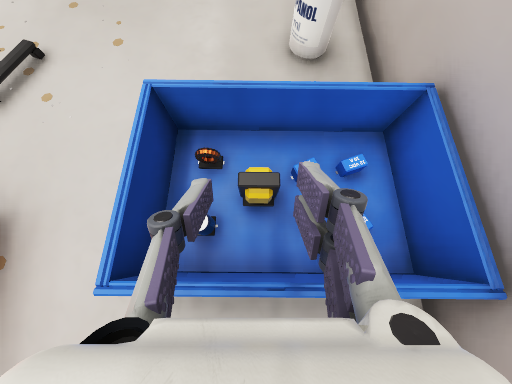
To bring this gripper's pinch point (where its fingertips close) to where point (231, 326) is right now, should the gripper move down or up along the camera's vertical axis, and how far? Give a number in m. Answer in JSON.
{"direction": "down", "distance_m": 0.022}

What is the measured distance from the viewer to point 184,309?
7.97 inches

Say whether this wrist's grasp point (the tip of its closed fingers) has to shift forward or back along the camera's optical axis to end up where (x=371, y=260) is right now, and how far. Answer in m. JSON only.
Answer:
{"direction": "back", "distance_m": 0.076}

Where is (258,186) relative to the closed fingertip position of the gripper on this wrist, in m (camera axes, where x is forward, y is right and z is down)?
(0.060, 0.004, -0.011)

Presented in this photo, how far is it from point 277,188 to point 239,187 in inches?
1.48

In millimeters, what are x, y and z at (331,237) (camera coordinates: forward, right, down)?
(101, 39, 24)

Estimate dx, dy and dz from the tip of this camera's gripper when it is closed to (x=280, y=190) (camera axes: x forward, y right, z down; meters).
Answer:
(0.108, 0.031, -0.008)

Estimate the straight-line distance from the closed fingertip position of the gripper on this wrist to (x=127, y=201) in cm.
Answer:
11.1

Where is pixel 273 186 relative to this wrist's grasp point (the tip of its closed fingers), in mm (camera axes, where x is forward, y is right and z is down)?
(60, 18, -11)

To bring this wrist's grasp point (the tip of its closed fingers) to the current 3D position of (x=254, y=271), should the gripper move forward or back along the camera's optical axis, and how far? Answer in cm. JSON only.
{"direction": "forward", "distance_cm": 8.0}

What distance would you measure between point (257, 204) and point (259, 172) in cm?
4.4

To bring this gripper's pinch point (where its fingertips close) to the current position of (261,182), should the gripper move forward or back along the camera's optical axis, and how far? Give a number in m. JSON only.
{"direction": "forward", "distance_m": 0.060}

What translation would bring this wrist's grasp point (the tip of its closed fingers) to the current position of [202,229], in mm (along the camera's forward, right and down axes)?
(61, -51, 31)

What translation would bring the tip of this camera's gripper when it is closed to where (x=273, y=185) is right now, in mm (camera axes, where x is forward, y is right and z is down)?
(59, 18, -12)

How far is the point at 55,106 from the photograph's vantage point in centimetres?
27.9

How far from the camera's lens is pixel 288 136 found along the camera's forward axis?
0.26m

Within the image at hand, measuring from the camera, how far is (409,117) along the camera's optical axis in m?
0.22

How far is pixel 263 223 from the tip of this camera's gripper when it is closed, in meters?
0.10

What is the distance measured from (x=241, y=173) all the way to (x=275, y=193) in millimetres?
44

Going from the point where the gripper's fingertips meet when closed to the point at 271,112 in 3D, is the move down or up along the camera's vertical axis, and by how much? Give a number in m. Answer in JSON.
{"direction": "up", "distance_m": 0.100}
